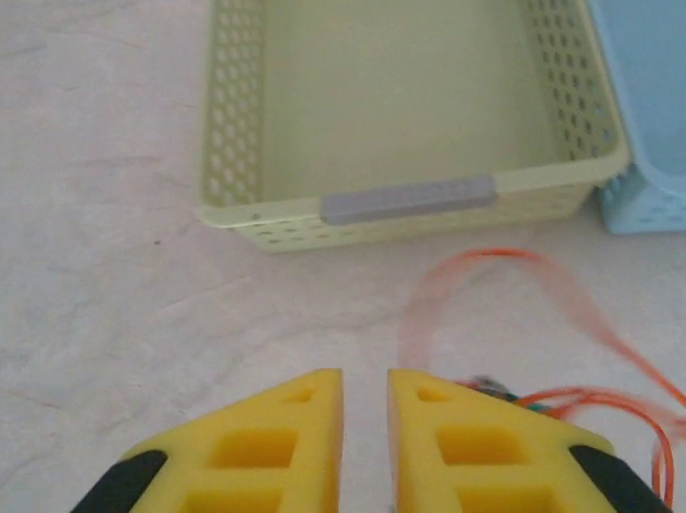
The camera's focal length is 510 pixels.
[request] Please report the distance between the fingertips and the yellow-green basket seen at (232, 86).
[reply] Roughly 25.6 cm
